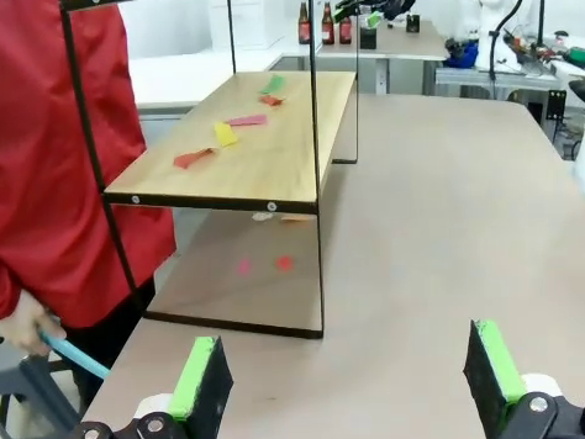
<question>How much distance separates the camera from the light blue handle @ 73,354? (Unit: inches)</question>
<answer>The light blue handle @ 73,354 sits about 25.2 in away.</answer>
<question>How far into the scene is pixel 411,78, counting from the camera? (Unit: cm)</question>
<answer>Depth: 316.3 cm.</answer>
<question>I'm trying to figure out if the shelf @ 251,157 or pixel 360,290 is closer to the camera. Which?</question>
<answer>That's the shelf @ 251,157.</answer>
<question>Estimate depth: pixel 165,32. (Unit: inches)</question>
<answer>I'd say 94.7 in.</answer>
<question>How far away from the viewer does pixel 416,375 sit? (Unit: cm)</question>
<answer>Estimated at 39.1 cm.</answer>
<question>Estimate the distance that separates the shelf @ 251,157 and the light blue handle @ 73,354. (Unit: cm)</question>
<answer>About 46.9 cm.</answer>
